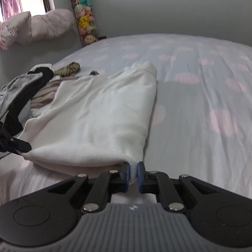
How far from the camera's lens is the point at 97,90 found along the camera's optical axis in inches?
11.36

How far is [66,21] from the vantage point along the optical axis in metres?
1.341

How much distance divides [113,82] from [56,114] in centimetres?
14.3

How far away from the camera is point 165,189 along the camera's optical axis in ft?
0.231

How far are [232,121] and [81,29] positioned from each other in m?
2.196

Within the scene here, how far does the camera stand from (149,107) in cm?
24.2

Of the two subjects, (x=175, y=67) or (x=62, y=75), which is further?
(x=62, y=75)

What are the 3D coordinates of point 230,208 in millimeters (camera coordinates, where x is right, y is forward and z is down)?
(48, 45, 38)

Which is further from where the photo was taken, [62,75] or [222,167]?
[62,75]

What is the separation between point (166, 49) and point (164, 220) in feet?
2.280

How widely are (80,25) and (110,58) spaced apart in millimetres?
1675

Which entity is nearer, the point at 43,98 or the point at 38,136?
the point at 38,136

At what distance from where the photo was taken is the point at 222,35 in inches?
47.44

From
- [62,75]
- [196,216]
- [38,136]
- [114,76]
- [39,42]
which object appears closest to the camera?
[196,216]

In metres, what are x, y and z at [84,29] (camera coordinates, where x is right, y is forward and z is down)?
(-0.613, 1.686, -1.385)

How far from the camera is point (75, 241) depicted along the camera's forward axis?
0.118ft

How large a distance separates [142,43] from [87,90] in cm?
62.5

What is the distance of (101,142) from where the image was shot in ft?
0.586

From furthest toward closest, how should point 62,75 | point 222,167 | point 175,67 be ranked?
point 62,75 > point 175,67 > point 222,167

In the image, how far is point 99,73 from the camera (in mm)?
441

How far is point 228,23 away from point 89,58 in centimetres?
169.0

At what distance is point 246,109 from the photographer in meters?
0.236

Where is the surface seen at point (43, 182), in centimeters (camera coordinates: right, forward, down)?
(-14.3, 20.2, 9.4)
